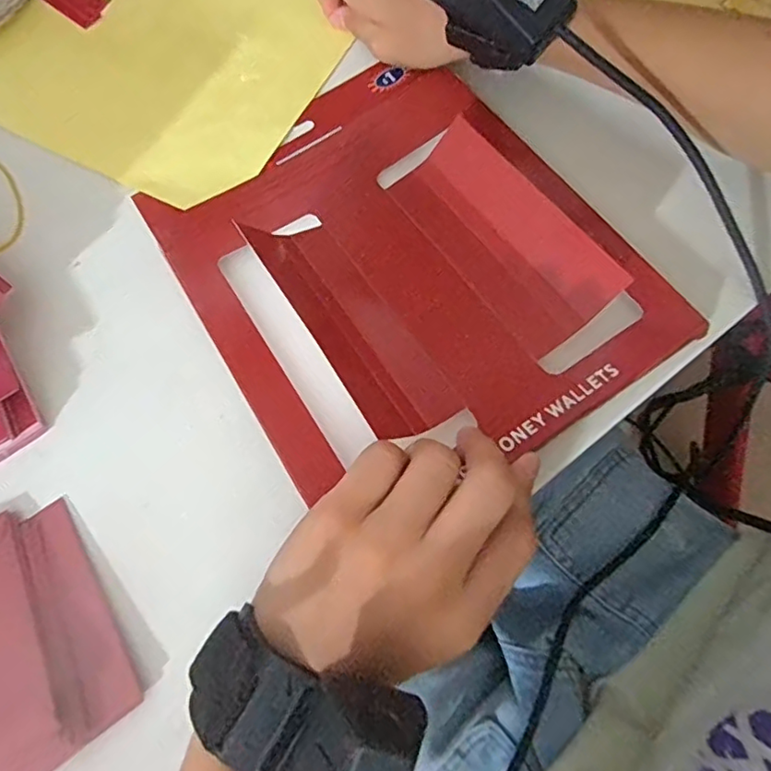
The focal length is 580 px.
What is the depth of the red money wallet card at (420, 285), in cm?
28.3
